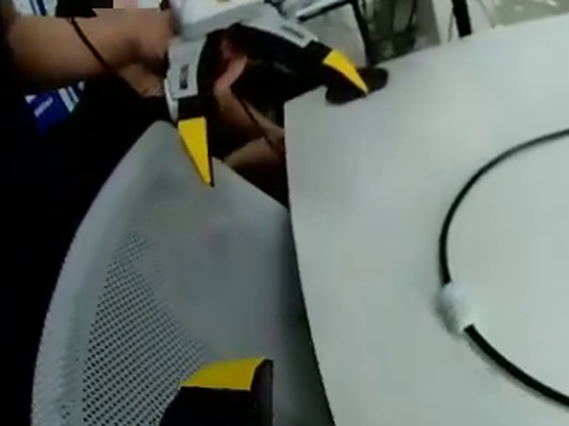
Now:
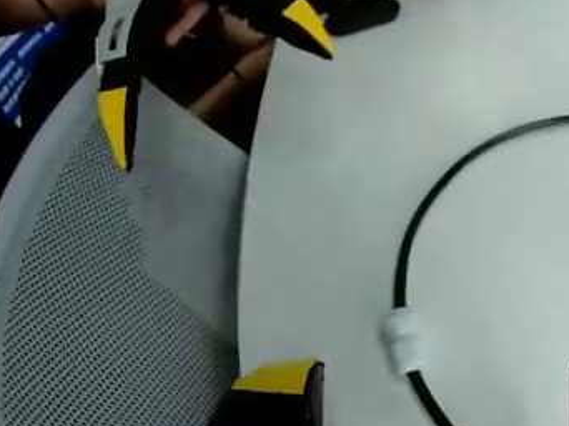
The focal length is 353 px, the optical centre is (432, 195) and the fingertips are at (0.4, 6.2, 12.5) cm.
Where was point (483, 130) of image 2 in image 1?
[481, 157]
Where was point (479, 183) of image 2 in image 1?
[490, 196]
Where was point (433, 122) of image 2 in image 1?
[436, 159]
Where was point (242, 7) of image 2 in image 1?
[286, 59]
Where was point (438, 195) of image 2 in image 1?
[458, 206]
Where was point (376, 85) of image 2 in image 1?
[386, 137]
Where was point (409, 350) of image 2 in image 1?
[462, 311]
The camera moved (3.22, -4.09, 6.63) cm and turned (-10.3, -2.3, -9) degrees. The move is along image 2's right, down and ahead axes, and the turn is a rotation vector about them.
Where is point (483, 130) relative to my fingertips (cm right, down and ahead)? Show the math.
In image 1: (481, 157)
Lens distortion: small
Without the rotation = (481, 157) rotated by (10.3, 2.3, 9) degrees = (508, 100)
Disparity in y = 100 - 130 = -30 px
Pixels from centre = 100 - 195 = -95 px
Depth = (focal length · move down - pixels from centre · move ahead) / disparity = (353 · (-4.09) - (-95) · 6.63) / (-30) = (-1443.77 - (-629.85)) / (-30) = -813.92 / (-30) = 27.1 cm
Right of the camera = (x - centre x) · depth / focal length = (483 - 432) · 27.1 / 353 = 3.9 cm
Down from the camera = (y - centre y) · depth / focal length = (130 - 195) · 27.1 / 353 = -5.0 cm
From the fingertips = (right, down, depth) - fingertips = (3.9, -5.0, 27.1) - (0.4, 6.2, 12.5) = (3.5, -11.2, 14.6) cm
Between the fingers? no
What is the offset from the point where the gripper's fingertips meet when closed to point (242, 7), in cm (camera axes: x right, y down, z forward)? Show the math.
In image 1: (286, 59)
Lens distortion: too large to triangulate
Depth by eye ≈ 19.1 cm
Right of the camera ≈ -13.1 cm
Down from the camera ≈ -12.9 cm
From the fingertips = (right, down, depth) - fingertips = (-13.1, -12.9, 19.1) - (0.4, 6.2, 12.5) = (-13.5, -19.1, 6.6) cm
Between the fingers? no
